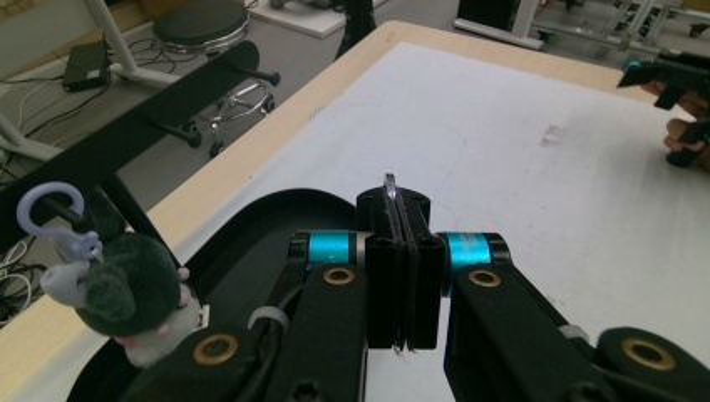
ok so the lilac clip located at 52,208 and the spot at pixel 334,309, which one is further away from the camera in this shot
lilac clip located at 52,208
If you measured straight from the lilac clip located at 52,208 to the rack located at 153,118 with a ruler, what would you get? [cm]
7.0
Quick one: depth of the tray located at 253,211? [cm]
37.2
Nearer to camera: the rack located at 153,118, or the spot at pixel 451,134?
rack located at 153,118
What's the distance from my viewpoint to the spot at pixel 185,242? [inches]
14.9
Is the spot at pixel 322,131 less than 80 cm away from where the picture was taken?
yes
